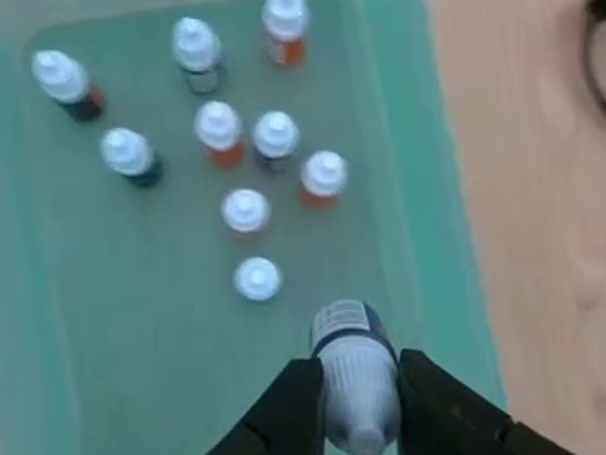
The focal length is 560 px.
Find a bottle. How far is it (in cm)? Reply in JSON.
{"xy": [63, 78], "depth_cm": 22.7}
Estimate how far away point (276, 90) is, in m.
0.269
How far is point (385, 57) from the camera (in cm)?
27.2
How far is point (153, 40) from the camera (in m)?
0.268
